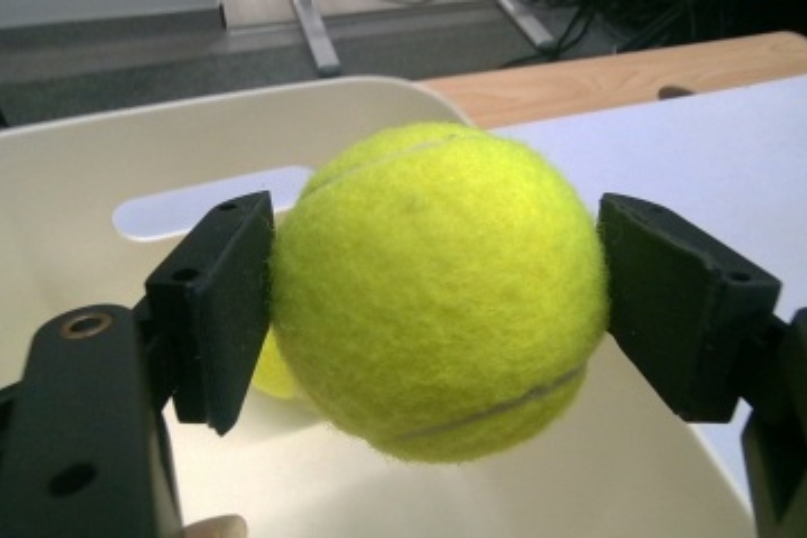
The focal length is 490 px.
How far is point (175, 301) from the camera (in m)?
0.07
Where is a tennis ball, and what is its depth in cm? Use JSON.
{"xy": [438, 263], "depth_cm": 8.6}
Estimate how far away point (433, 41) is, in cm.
169.4
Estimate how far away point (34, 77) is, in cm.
137.1
